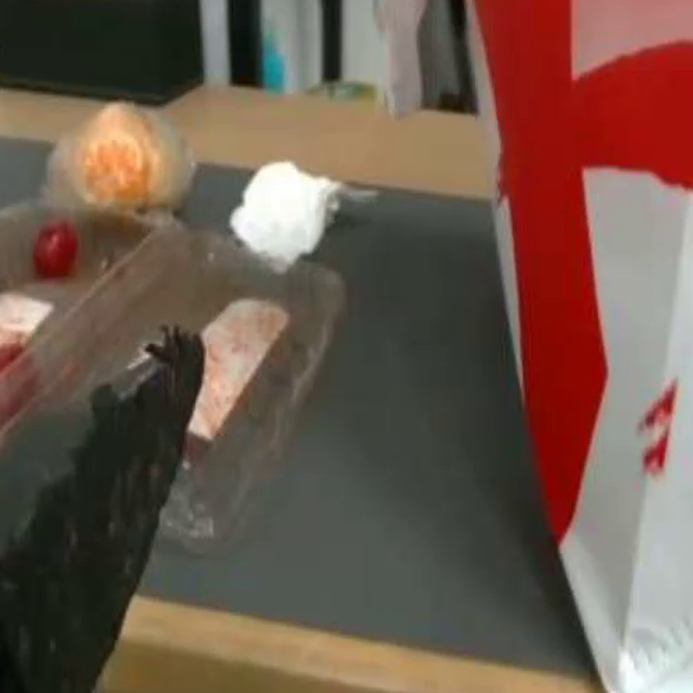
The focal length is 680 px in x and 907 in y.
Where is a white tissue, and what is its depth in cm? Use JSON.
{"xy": [288, 206], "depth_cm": 49.6}
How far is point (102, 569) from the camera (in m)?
0.093
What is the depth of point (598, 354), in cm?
21.1
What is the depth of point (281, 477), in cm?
30.2
